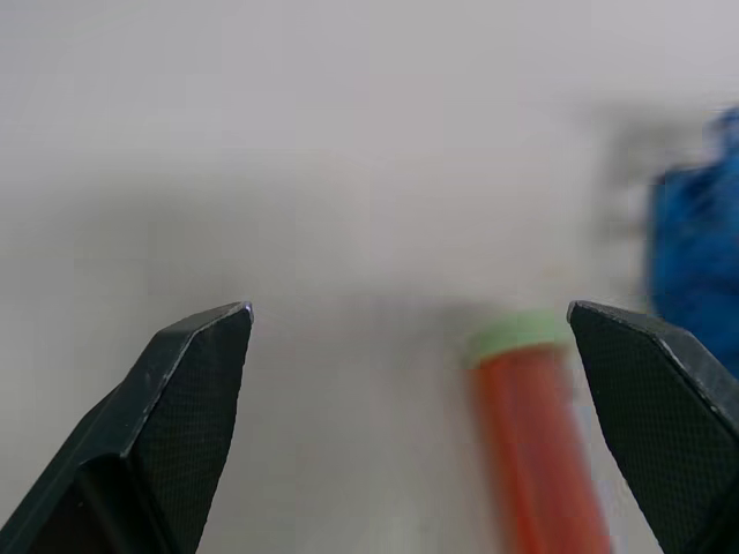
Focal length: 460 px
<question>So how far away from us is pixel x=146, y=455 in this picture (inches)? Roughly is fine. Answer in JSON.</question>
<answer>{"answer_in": 2}</answer>
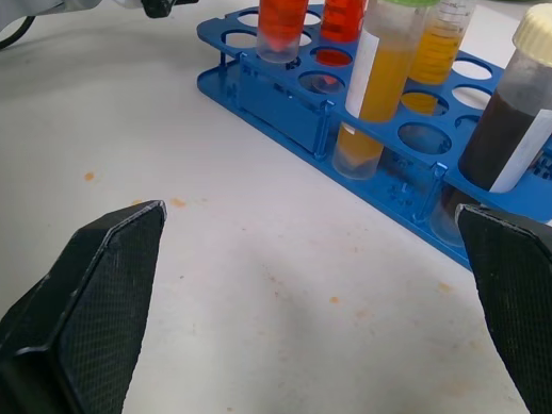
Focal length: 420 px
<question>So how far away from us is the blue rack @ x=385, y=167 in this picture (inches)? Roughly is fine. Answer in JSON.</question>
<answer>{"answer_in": 10}</answer>
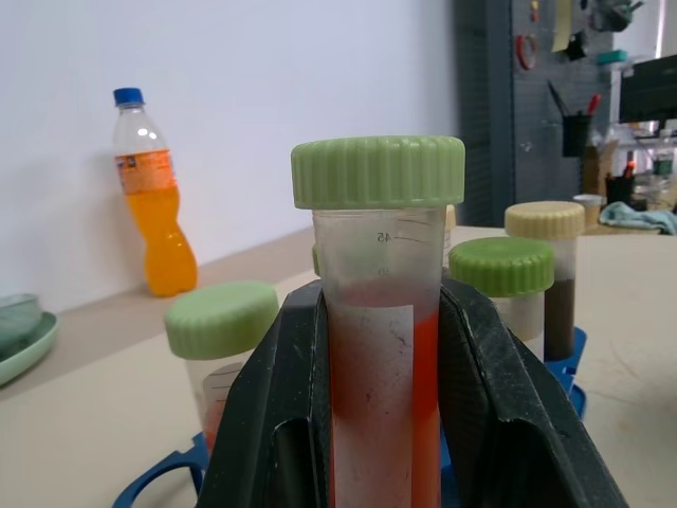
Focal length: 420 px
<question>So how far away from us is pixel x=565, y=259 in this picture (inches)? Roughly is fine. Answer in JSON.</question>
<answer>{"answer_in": 8}</answer>
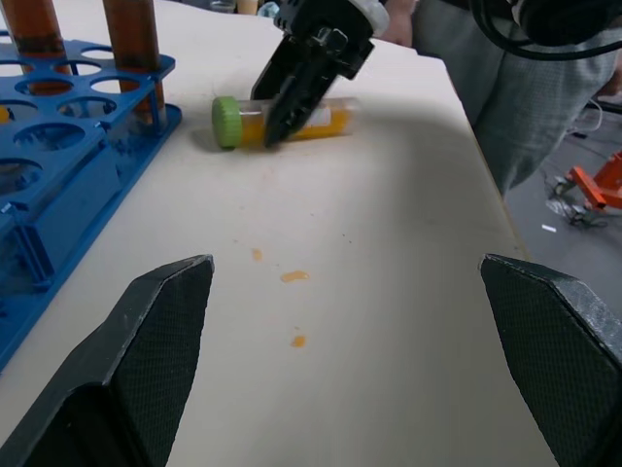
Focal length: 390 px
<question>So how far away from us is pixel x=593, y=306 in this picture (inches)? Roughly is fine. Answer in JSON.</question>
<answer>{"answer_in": 3}</answer>
